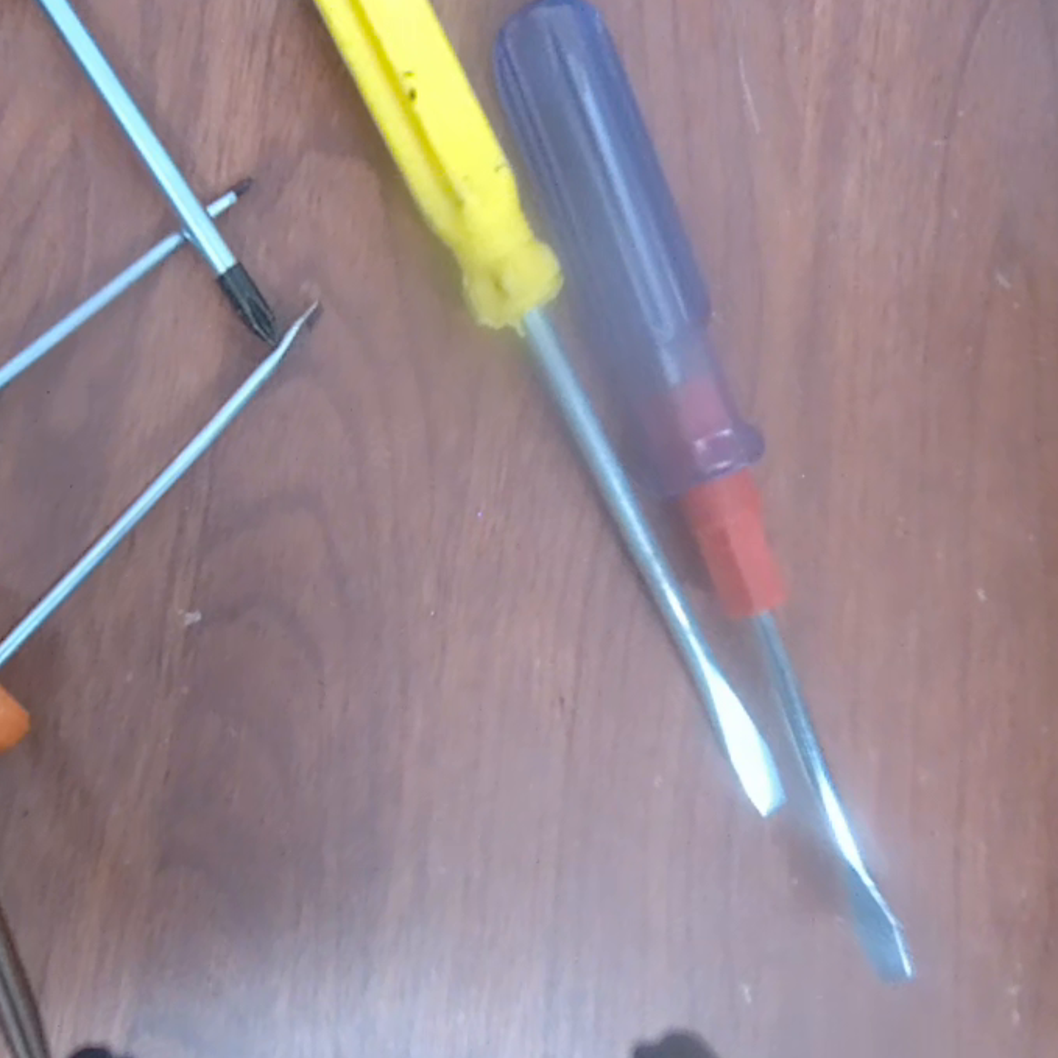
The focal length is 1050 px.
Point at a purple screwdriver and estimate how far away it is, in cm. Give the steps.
Location: (567, 98)
Opposite edges: (531, 3), (895, 977)
Apparent span = sqrt((895 - 531)^2 + (977 - 3)^2) = 1040 px
True span ≈ 17.0 cm
Distance = focal length * true span / apparent span = 1050 * 17.0 / 1040 = 17.2 cm
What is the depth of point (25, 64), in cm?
16.7
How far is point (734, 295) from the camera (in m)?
0.19
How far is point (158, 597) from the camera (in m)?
0.16
